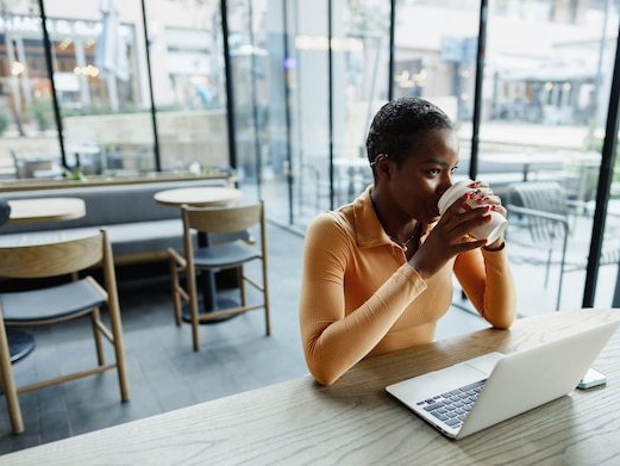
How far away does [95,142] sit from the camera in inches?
219

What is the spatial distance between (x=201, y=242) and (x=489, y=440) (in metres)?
2.93

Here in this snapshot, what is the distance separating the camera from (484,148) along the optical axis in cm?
327

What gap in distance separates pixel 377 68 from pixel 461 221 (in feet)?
13.1

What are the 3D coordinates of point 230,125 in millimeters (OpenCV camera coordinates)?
(-970, -1307, 5851)

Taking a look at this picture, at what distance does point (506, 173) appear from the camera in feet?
16.7

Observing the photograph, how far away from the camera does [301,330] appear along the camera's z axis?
1016 millimetres

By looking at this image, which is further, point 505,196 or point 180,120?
point 180,120

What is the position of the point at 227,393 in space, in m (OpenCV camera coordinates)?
(-0.42, 0.82, 2.43)

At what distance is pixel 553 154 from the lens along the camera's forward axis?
11.3ft

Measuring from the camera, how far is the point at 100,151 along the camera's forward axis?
5629 mm

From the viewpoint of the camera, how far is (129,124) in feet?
18.5

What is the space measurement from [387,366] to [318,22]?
193 inches

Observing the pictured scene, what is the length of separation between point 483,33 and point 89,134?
4388 mm

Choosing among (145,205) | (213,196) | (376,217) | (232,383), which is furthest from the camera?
(145,205)

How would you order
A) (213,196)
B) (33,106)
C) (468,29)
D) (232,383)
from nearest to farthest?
(232,383) < (468,29) < (213,196) < (33,106)

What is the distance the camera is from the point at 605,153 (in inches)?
90.6

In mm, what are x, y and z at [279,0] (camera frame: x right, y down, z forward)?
(-358, -2708, 5576)

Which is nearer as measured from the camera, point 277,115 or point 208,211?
point 208,211

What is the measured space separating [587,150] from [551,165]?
920 mm

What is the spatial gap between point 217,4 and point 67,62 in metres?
1.78

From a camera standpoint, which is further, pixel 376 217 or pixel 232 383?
pixel 232 383

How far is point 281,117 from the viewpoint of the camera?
5853 millimetres
